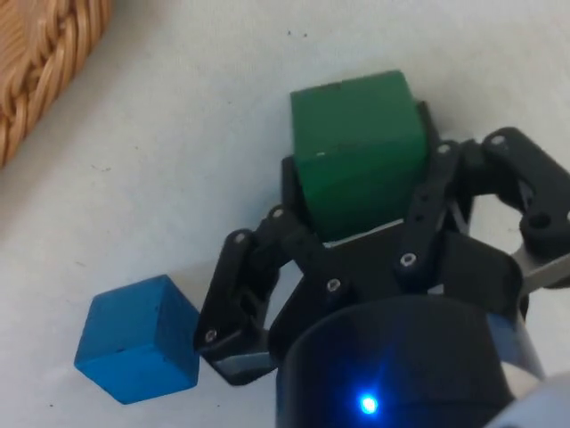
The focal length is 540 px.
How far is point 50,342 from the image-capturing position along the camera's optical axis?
0.364 m

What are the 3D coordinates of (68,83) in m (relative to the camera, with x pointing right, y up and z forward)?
(-0.065, 0.042, 0.164)

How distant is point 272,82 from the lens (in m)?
0.239

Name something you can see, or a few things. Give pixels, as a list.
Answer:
- green block (356, 150)

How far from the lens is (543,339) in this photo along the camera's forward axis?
1.277 feet

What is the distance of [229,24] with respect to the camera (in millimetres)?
220

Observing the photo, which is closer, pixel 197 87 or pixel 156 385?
pixel 197 87

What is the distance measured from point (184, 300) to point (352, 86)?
0.174 meters

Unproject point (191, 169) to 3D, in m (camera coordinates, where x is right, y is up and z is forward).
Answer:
(-0.048, 0.027, 0.270)

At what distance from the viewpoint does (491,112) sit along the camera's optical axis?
0.255m

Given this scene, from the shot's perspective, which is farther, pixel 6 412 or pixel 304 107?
pixel 6 412

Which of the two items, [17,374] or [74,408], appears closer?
[17,374]

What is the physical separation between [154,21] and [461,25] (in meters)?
0.125

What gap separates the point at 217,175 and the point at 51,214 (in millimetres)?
92

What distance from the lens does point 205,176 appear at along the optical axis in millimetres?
273

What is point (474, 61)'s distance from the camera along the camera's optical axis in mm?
236

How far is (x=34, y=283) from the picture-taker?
0.324 metres

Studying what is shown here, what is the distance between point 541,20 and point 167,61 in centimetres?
15.6
